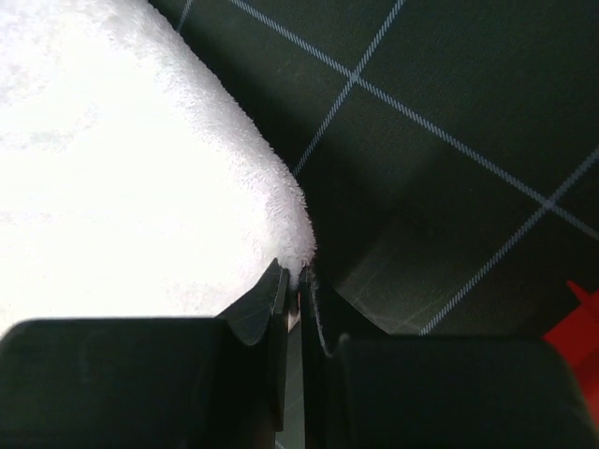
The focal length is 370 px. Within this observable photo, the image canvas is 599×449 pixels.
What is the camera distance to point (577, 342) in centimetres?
14.7

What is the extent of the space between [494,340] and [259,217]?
141 millimetres

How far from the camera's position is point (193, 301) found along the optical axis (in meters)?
0.211

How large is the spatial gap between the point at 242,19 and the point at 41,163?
0.522 feet

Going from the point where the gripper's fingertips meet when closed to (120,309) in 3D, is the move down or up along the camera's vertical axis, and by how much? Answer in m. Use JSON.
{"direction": "down", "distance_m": 0.037}

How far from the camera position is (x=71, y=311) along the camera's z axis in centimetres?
25.3

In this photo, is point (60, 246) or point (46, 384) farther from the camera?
point (60, 246)

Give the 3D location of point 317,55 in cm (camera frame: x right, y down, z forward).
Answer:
(0.8, -8.5, 18.3)

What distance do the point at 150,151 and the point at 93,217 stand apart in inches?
2.56

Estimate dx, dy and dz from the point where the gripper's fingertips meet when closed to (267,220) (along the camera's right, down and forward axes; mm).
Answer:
(-12, -20, 15)

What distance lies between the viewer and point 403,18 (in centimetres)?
16.5

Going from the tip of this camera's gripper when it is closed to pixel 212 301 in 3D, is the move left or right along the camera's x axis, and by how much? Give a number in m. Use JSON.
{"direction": "left", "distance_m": 0.046}

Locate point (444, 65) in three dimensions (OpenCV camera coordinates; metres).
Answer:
(0.064, -0.071, 0.163)

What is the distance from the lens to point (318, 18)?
0.179 metres

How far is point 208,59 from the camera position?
0.206 m

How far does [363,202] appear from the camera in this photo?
0.623 feet

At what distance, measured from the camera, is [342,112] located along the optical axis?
18.5 centimetres

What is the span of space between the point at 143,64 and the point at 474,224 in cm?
18.6

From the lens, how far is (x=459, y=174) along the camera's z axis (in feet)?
0.558

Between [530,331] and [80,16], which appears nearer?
[530,331]

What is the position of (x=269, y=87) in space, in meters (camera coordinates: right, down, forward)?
(-0.017, -0.073, 0.196)

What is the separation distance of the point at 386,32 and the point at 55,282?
0.852ft

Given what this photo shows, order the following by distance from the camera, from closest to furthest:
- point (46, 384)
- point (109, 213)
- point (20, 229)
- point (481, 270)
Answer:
1. point (46, 384)
2. point (481, 270)
3. point (109, 213)
4. point (20, 229)

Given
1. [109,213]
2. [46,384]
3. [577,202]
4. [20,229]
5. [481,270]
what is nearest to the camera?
[46,384]

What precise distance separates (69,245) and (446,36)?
25.2cm

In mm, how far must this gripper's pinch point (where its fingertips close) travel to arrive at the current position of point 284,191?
36

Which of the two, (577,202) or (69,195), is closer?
(577,202)
